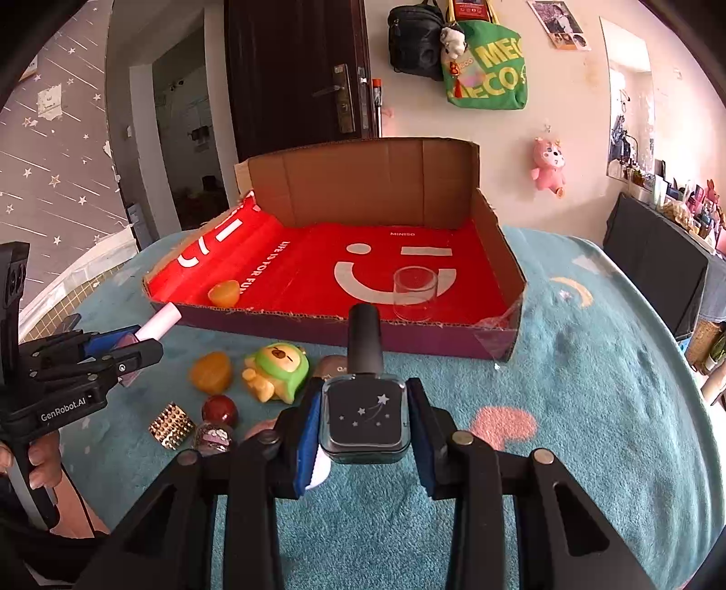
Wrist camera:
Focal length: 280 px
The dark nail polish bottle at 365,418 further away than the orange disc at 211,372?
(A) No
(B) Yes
A
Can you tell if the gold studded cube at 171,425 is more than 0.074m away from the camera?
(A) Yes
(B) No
A
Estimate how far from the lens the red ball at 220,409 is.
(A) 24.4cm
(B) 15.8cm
B
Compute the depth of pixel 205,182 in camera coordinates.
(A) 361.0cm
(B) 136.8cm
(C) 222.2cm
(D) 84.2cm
A
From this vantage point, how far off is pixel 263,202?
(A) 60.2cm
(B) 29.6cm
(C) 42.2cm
C
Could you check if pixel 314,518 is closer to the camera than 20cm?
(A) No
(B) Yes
B
